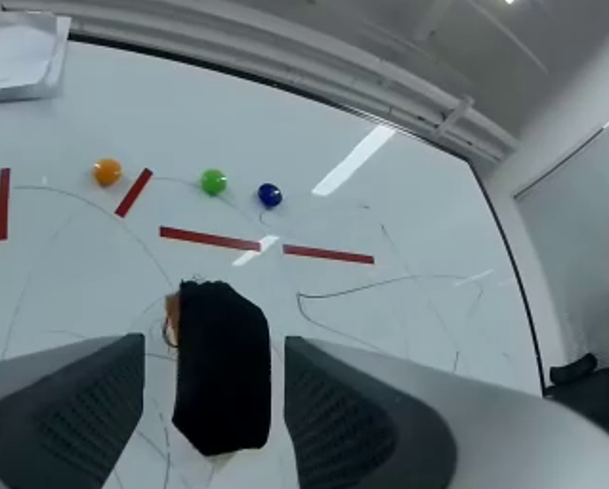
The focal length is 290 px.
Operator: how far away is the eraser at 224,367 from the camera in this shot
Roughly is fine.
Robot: 19 cm
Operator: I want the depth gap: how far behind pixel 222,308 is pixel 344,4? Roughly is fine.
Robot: 160 cm
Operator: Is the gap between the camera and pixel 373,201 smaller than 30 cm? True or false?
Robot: false
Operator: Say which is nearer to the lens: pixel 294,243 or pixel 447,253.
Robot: pixel 294,243
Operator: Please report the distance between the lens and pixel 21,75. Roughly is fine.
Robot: 20 cm
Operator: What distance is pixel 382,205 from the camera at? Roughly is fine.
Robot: 44 cm
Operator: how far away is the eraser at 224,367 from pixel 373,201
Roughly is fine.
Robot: 33 cm
